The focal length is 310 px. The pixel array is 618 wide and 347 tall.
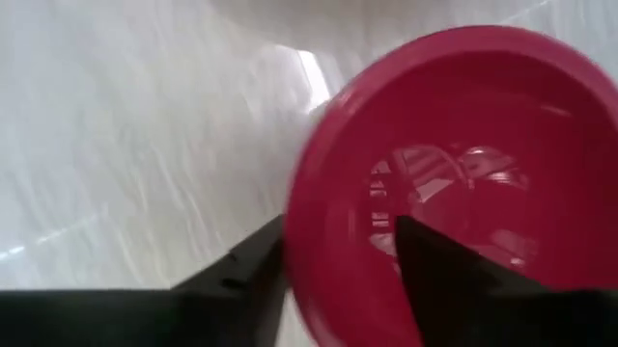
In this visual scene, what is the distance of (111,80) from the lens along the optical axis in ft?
0.35

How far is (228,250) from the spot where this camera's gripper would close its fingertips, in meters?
0.04

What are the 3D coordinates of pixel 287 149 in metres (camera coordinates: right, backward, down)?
(-0.008, -0.116, -0.009)

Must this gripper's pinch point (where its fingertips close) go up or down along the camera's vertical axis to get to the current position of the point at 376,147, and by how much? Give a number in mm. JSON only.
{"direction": "up", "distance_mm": 28}

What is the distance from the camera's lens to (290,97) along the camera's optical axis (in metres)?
0.12

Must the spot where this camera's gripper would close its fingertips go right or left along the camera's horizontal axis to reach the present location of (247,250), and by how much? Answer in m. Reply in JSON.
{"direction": "left", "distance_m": 0.026}

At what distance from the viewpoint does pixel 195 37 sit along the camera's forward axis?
0.11 metres

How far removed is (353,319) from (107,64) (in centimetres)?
11.9

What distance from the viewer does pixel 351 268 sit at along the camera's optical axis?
10.1cm

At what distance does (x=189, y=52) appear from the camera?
0.11 m

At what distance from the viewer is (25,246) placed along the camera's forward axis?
4.11 inches

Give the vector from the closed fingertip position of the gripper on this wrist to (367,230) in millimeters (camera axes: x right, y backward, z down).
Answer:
(10, 0, 1)

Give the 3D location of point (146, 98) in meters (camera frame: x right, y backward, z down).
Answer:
(-0.057, -0.109, -0.027)

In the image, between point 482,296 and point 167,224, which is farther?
point 167,224

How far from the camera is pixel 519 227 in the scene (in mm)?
118

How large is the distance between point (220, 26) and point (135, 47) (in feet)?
0.10

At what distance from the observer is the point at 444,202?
0.12m

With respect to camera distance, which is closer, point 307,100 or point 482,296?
point 482,296

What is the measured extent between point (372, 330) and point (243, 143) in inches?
3.02

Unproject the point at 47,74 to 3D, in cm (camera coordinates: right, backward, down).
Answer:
(-8.8, -10.5, -3.4)

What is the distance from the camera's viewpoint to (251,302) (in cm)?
6.0

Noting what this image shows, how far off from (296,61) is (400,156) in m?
0.05

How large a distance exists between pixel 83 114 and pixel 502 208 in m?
0.15

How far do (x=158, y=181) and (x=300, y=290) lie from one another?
0.208ft
